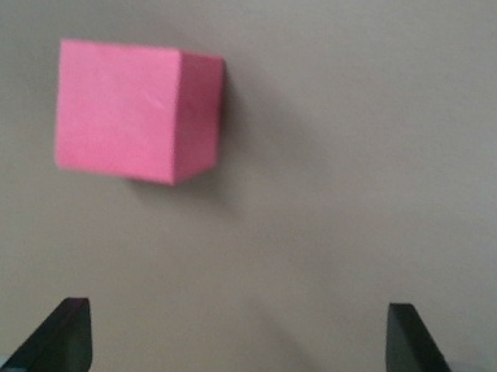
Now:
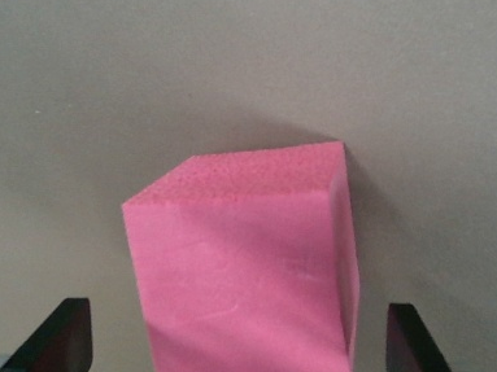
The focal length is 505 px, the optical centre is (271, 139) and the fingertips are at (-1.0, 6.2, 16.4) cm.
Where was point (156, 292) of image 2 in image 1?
[69, 101]
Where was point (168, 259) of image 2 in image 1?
[81, 81]
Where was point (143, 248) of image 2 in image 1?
[68, 72]
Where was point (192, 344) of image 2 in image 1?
[83, 138]
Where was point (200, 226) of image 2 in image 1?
[104, 62]
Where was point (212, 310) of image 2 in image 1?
[99, 118]
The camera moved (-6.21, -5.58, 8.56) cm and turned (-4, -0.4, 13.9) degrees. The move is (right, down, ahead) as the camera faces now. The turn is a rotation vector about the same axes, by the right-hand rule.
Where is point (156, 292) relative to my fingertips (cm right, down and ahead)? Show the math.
Same point in image 1: (69, 101)
Lens distortion: small
Corrected for the turn = (69, 101) rotated by (4, 0.4, -13.9) degrees = (65, 115)
Parallax in y = 115 - 292 = -177 px
Pixels from centre = 115 - 139 = -24 px
Depth = (focal length * move down - pixels from centre * move ahead) / parallax = (505 * (-5.58) - (-24) * 8.56) / (-177) = (-2817.9 - (-205.44)) / (-177) = -2612.46 / (-177) = 14.8 cm
Right of the camera = (x - centre x) * depth / focal length = (156 - 271) * 14.8 / 505 = -3.4 cm
Down from the camera = (y - centre y) * depth / focal length = (292 - 139) * 14.8 / 505 = 4.5 cm
From the fingertips = (right, down, depth) - fingertips = (-3.4, 4.5, 14.8) - (-1.0, 6.2, 16.4) = (-2.4, -1.7, -1.6) cm
Between the fingers? no
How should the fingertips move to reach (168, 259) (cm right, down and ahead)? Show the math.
Same point in image 1: (81, 81)
Lens distortion: small
Corrected for the turn = (81, 81) rotated by (4, 0.4, -13.9) degrees = (71, 93)
Parallax in y = 93 - 259 = -166 px
Pixels from centre = 93 - 139 = -46 px
Depth = (focal length * move down - pixels from centre * move ahead) / parallax = (505 * (-5.58) - (-46) * 8.56) / (-166) = (-2817.9 - (-393.76)) / (-166) = -2424.14 / (-166) = 14.6 cm
Right of the camera = (x - centre x) * depth / focal length = (168 - 271) * 14.6 / 505 = -3.0 cm
Down from the camera = (y - centre y) * depth / focal length = (259 - 139) * 14.6 / 505 = 3.5 cm
From the fingertips = (right, down, depth) - fingertips = (-3.0, 3.5, 14.6) - (-1.0, 6.2, 16.4) = (-2.0, -2.7, -1.8) cm
Between the fingers? no
